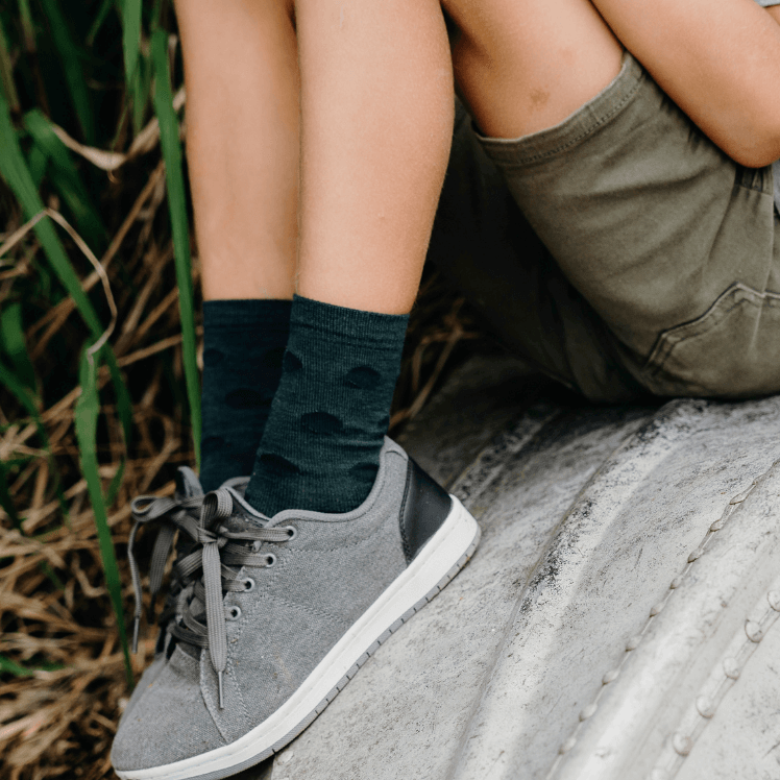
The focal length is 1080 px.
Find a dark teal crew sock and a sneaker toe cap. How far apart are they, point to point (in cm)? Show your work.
Dark teal crew sock: pixel (328, 410), depth ≈ 53.3 cm
Sneaker toe cap: pixel (165, 725), depth ≈ 53.1 cm
Gap in the image plane ≈ 17.4 cm
Depth gap = 53.3 - 53.1 = 0.2 cm
Straight-line distance = √(gap in the image plane² + depth gap²) = √(17.4² + 0.2²) = 17.4 cm
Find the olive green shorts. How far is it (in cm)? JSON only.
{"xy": [633, 256], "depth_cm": 55.3}
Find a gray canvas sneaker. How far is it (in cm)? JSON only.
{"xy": [284, 620], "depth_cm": 54.3}
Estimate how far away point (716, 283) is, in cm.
56.6
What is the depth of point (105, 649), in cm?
74.1
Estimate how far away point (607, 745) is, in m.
0.42
